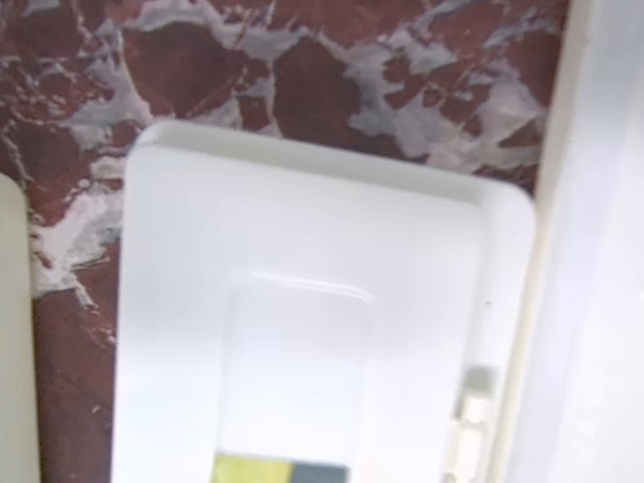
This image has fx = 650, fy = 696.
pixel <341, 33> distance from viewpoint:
17.1 cm.
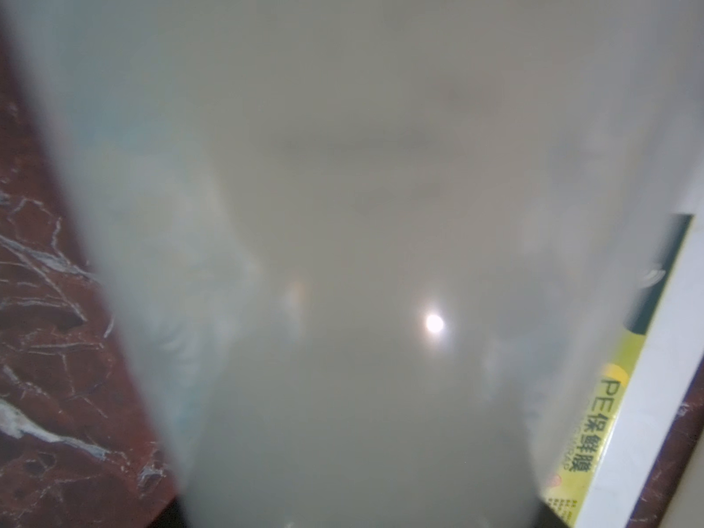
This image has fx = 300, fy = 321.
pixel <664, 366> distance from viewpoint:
10.4 cm.
